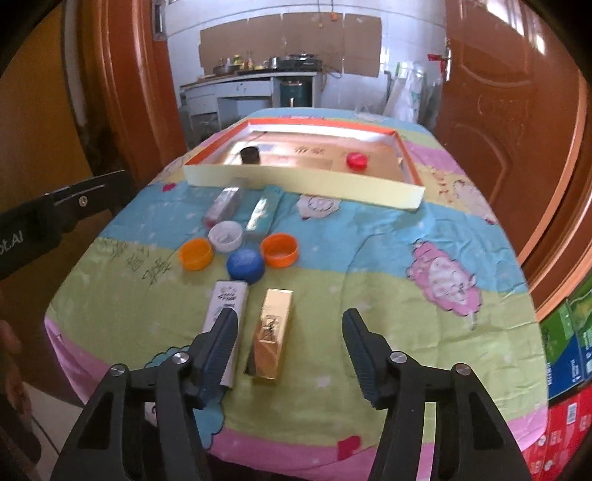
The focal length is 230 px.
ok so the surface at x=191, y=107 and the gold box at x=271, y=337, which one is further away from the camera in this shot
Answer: The more distant is the surface at x=191, y=107.
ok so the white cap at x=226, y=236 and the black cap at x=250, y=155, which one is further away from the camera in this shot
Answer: The more distant is the black cap.
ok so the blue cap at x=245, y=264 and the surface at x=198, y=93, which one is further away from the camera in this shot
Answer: The more distant is the surface at x=198, y=93.
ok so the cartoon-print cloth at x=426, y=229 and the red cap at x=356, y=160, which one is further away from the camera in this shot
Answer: The more distant is the red cap.
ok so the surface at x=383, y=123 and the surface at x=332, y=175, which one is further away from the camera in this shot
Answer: The more distant is the surface at x=383, y=123.
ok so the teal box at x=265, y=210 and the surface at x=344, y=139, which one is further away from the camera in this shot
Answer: The more distant is the surface at x=344, y=139.
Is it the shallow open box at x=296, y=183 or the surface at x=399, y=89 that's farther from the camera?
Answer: The surface at x=399, y=89 is further away.
